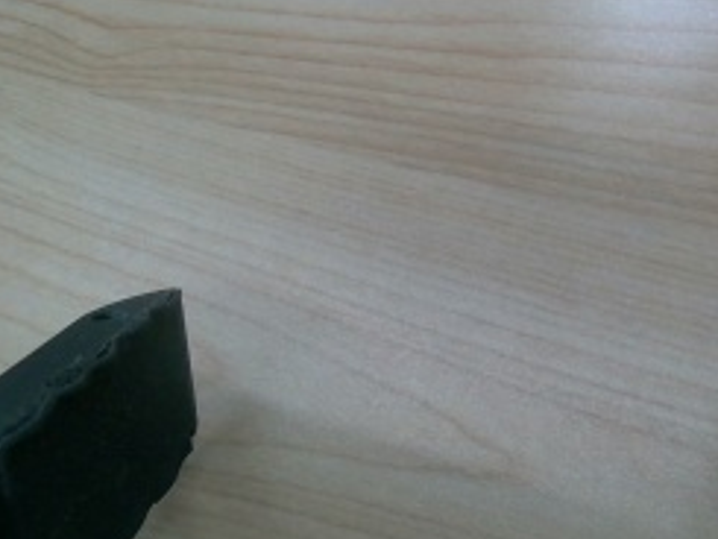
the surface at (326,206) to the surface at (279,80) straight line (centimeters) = 3
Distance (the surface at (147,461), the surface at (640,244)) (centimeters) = 8
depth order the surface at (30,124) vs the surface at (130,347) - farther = surface at (30,124)
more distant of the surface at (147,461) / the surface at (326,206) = surface at (326,206)
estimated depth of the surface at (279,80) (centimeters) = 14
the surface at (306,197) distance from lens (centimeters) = 12
